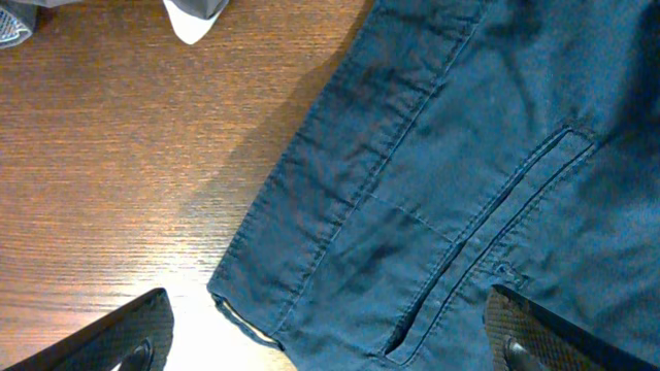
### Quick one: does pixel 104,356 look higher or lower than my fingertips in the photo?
lower

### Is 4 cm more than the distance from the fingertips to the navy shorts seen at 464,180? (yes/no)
no

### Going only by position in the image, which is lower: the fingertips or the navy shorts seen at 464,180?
the fingertips

